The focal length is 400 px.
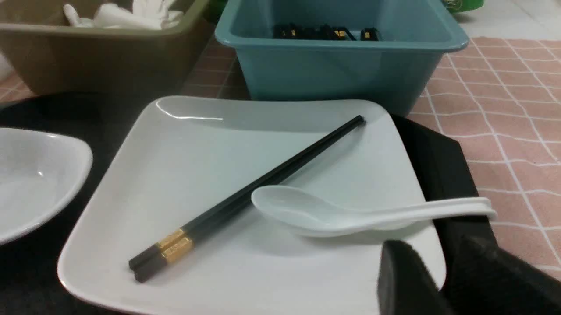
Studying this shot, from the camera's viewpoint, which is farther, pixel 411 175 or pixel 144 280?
pixel 411 175

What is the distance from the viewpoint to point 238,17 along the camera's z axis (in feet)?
1.384

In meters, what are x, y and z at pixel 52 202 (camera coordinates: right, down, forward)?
(-0.186, 0.030, 0.314)

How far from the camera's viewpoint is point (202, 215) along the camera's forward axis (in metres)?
0.299

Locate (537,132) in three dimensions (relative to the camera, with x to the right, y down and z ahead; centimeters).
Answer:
(25.5, -3.3, 40.9)

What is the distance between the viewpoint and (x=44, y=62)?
407 millimetres

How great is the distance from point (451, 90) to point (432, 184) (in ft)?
0.694

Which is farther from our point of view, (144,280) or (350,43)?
(350,43)

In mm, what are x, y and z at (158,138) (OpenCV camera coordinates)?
(-123, -24, 376)

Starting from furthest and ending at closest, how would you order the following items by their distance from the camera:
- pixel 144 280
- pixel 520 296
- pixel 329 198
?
pixel 329 198
pixel 144 280
pixel 520 296

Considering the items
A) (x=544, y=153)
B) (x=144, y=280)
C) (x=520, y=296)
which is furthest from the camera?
(x=544, y=153)

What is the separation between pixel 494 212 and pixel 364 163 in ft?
0.369

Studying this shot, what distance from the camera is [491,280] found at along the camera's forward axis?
8.9 centimetres

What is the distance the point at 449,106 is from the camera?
0.449 m

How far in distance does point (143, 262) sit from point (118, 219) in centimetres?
5.7

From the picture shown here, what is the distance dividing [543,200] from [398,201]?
5.05 inches

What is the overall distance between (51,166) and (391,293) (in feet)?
1.109

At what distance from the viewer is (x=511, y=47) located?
568mm

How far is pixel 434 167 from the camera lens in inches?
12.62

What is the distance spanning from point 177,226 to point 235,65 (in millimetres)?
273

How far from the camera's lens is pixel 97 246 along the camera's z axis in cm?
28.1

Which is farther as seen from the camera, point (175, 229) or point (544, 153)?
point (544, 153)

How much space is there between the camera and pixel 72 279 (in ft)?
0.816
